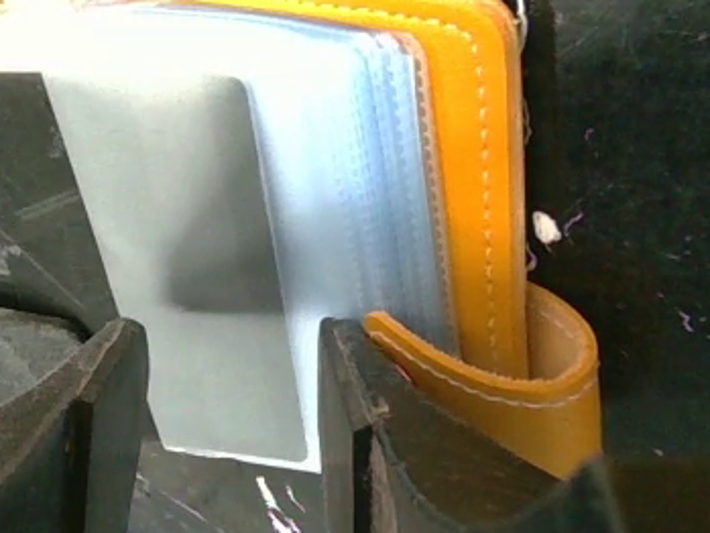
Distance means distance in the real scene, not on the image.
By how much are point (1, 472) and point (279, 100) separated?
6.4 centimetres

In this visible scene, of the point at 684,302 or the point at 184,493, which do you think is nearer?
the point at 684,302

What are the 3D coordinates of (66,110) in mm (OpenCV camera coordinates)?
(-47, -25, 138)

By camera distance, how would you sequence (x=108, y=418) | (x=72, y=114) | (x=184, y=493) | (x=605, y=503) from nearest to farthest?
1. (x=605, y=503)
2. (x=108, y=418)
3. (x=72, y=114)
4. (x=184, y=493)

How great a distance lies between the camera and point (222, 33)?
0.400 ft

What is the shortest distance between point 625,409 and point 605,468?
9.4 centimetres

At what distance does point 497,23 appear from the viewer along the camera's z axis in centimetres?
10.1

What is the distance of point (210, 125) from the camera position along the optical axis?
13.0 cm

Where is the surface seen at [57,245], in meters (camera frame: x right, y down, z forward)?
(-0.054, -0.004, 0.157)

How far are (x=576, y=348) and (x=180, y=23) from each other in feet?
0.235

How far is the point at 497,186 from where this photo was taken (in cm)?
11.2

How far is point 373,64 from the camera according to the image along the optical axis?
11.1cm

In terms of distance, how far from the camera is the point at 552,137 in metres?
0.109

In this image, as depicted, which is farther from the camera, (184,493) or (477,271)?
(184,493)

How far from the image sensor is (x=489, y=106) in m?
0.107

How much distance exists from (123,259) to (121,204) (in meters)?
0.013

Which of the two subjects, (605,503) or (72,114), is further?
(72,114)

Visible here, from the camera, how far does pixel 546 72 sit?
104 millimetres

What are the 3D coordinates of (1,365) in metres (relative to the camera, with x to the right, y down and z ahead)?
(-0.066, 0.018, 0.159)

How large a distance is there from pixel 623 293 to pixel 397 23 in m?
0.045

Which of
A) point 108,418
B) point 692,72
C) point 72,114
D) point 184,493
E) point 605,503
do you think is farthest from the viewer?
point 184,493

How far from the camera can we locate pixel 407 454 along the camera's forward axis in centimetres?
8.6
